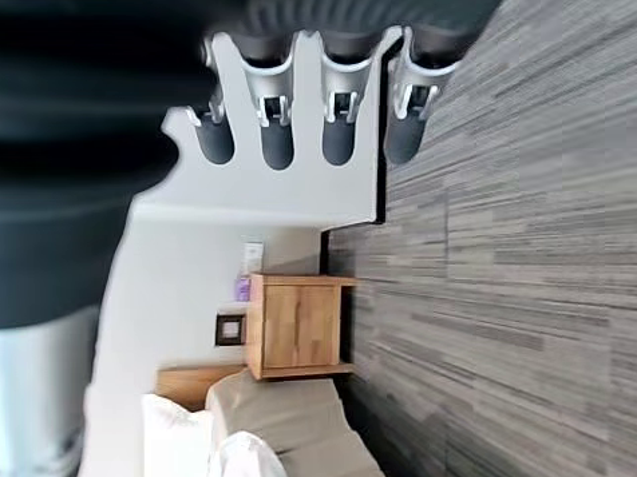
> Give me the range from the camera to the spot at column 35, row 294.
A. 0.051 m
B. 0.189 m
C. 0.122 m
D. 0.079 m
D
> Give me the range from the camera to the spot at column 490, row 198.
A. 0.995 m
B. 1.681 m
A
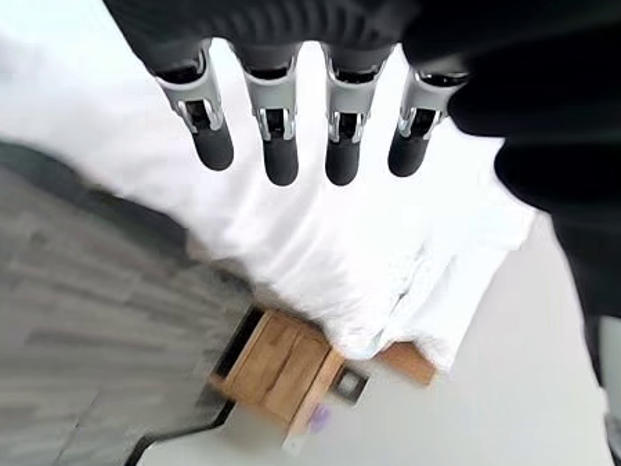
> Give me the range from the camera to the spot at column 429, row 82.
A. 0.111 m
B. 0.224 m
A
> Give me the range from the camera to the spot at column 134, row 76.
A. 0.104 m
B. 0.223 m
B
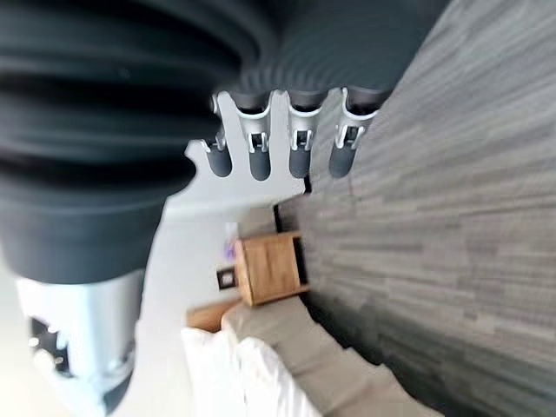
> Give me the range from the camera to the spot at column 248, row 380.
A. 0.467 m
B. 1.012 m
B
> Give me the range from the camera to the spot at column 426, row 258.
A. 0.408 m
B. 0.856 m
B
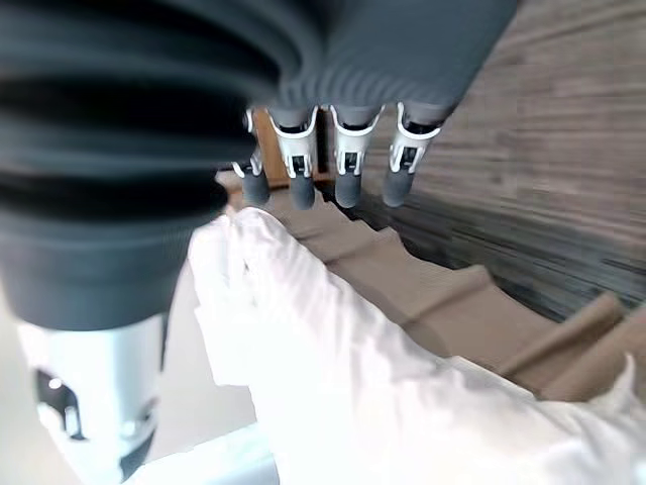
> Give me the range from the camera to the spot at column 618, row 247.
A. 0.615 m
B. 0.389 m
A
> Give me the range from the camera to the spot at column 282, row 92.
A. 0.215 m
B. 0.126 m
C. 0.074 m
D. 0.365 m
C
